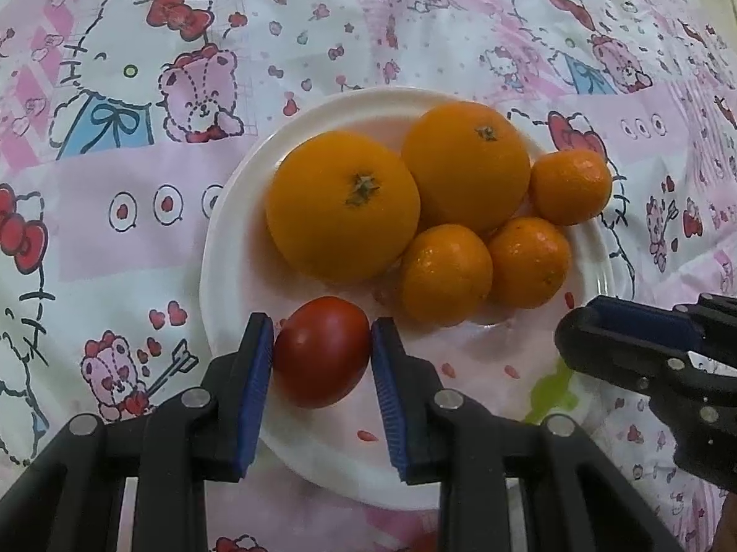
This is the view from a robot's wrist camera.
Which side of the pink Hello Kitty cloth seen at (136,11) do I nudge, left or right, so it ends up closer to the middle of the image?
Left.
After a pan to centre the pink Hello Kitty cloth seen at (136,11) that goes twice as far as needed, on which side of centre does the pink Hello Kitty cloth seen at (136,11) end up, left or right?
Right.
